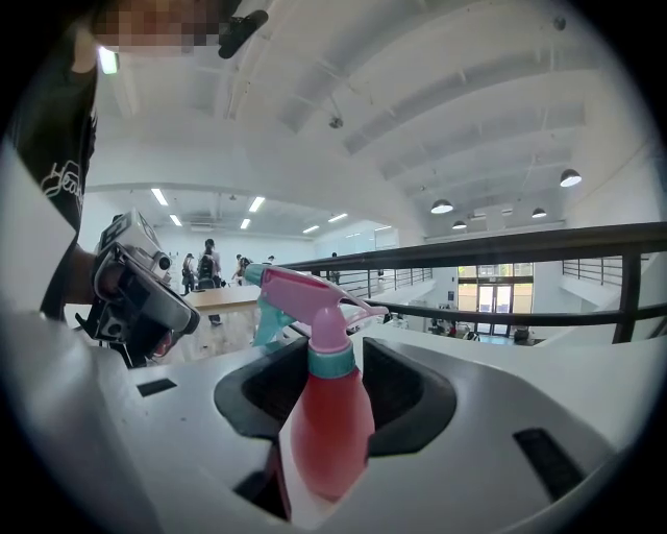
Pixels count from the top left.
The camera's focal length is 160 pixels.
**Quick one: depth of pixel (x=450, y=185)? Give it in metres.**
About 4.24 metres from the camera.

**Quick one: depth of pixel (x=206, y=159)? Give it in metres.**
About 1.89 metres from the camera.

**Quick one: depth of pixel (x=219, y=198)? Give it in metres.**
About 4.69 metres from the camera.

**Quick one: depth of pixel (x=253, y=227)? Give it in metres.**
About 6.24 metres from the camera.

